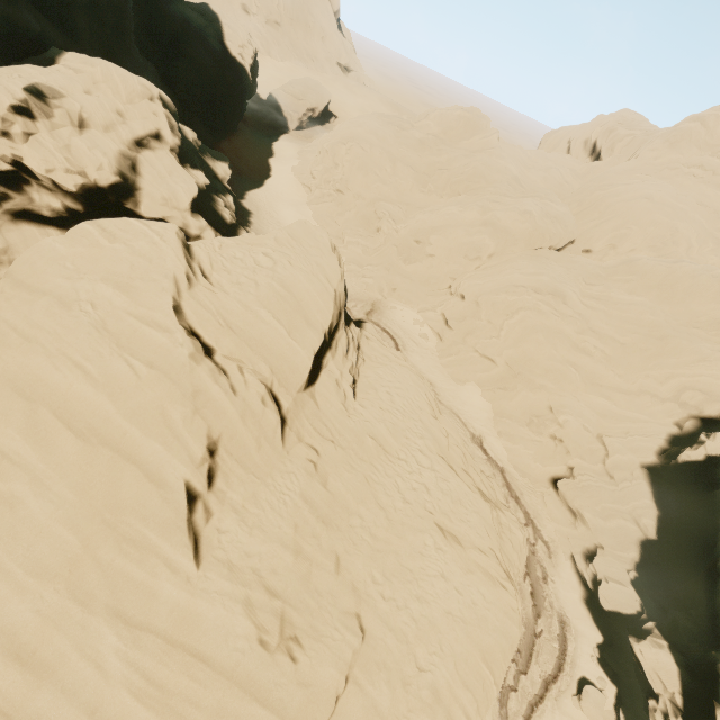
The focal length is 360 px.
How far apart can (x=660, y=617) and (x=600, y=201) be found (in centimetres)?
3317

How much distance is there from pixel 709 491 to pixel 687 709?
9653 millimetres

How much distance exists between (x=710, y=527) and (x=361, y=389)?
1867cm

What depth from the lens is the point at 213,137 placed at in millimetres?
44906

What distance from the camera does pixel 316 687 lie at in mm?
8719

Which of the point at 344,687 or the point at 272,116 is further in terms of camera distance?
the point at 272,116

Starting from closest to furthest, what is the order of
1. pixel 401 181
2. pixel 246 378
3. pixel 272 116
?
pixel 246 378, pixel 401 181, pixel 272 116

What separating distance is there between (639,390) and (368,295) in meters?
23.8

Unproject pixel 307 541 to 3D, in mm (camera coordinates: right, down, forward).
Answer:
(-1673, 5812, 11516)

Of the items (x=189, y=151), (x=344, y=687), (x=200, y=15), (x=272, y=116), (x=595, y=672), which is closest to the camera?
(x=344, y=687)

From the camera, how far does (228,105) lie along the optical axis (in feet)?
149

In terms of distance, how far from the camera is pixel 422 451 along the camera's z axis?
16875 millimetres

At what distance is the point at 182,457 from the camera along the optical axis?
1009 cm

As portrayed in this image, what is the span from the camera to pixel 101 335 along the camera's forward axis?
10.6 metres

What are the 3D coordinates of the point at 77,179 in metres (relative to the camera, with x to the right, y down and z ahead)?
(-15.88, -10.13, 20.20)

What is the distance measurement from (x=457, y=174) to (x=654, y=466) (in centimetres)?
3081

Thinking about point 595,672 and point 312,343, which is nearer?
point 312,343

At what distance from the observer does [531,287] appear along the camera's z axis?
28.2 metres

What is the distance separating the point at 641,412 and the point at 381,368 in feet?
65.5

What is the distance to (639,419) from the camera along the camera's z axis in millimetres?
25266

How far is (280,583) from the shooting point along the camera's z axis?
395 inches

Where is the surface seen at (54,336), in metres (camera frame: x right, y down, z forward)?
(-8.76, -0.66, 10.32)

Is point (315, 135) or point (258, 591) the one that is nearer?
point (258, 591)
